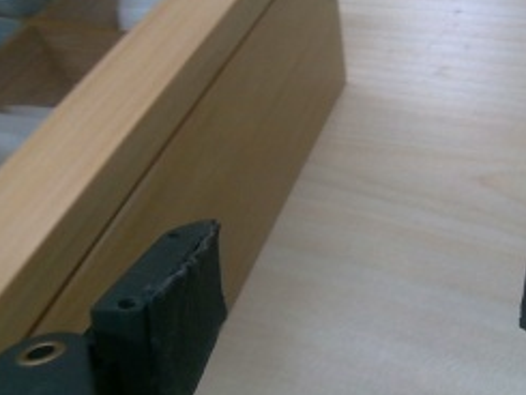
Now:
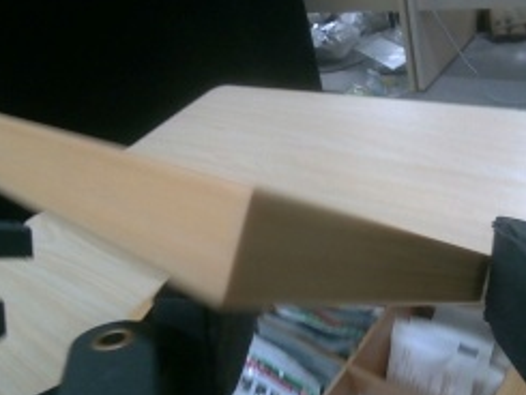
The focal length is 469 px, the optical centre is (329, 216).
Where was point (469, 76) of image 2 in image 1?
out of view
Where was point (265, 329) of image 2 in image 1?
out of view
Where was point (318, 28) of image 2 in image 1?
out of view
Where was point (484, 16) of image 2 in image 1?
out of view
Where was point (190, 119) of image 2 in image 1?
out of view
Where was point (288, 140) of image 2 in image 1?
out of view
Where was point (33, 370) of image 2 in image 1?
out of view
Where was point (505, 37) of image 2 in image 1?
out of view
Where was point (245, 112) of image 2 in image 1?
out of view
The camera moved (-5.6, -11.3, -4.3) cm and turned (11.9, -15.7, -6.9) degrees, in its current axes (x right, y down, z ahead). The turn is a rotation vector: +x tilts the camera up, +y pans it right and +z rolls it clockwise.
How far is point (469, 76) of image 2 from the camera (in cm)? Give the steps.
Match in image 1: out of view, so can't triangulate
Depth ≈ 191.8 cm
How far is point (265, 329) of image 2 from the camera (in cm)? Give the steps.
Match in image 1: out of view, so can't triangulate
Depth ≈ 25.7 cm
